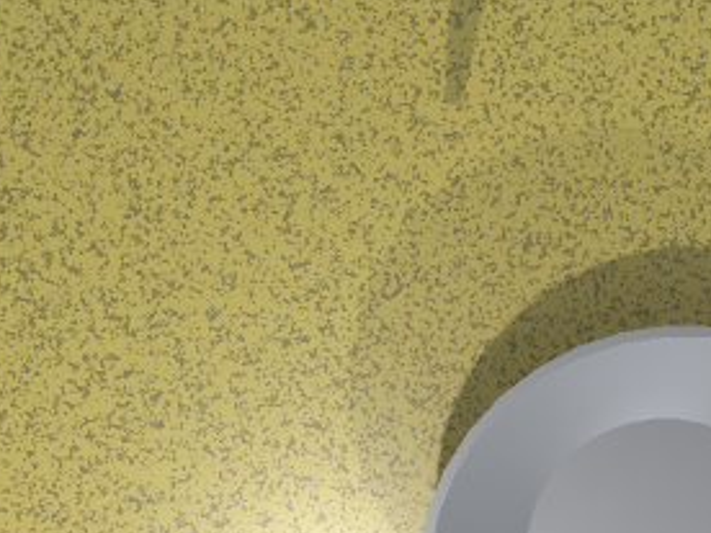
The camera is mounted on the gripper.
From the look of it, the plate at (x=663, y=503) is 27 cm from the camera.
The vector from the spot at (x=130, y=137) to the spot at (x=604, y=382) has a length of 15 cm.
In camera coordinates, the spot at (x=359, y=359) has a depth of 28 cm.
The depth at the spot at (x=604, y=382) is 26 cm.
